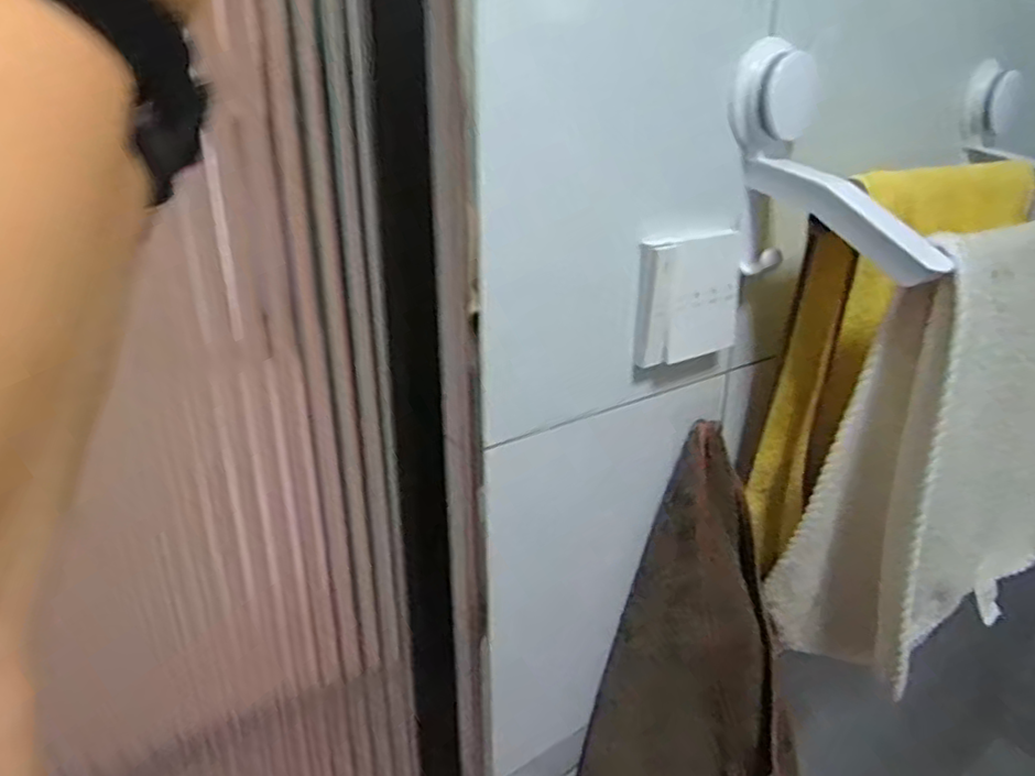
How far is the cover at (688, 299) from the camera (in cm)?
48.4
